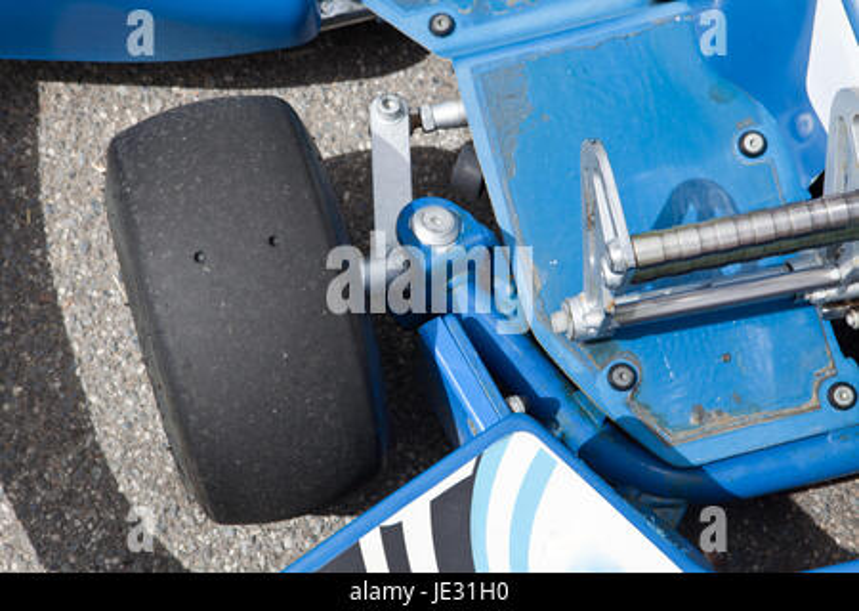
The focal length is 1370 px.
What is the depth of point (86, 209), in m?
0.979
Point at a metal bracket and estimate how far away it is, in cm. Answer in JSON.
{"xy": [598, 251], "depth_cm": 71.2}
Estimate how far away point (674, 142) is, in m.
0.824
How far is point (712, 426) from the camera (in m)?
0.790
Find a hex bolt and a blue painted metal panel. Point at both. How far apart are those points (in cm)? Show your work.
Hex bolt: at (436, 226), depth: about 81.8 cm
Blue painted metal panel: at (460, 382), depth: about 77.9 cm
Offset in the image plane: about 9.2 cm
Depth offset = 81.8 - 77.9 = 3.9 cm
Distance = sqrt(offset in the image plane^2 + depth offset^2) = sqrt(9.2^2 + 3.9^2) = 10.0 cm
